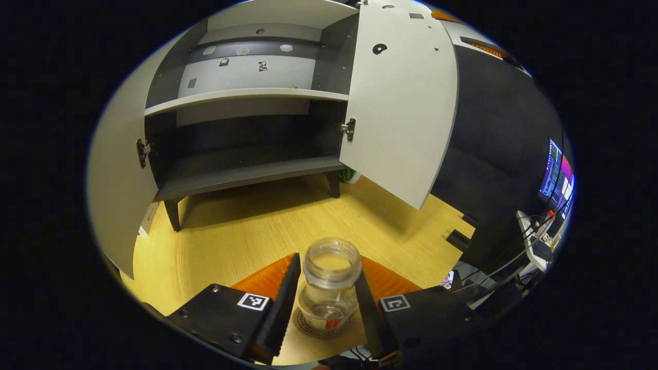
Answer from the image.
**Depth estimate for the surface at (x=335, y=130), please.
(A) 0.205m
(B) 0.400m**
B

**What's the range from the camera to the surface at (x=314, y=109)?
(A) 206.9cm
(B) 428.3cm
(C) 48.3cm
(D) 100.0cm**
C

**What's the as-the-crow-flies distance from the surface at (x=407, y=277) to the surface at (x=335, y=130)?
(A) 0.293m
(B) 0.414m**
B

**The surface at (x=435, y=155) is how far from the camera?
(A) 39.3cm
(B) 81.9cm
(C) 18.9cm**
C

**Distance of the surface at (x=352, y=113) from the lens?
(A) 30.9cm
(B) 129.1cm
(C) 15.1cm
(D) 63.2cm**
A

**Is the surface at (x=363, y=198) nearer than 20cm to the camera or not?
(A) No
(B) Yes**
A

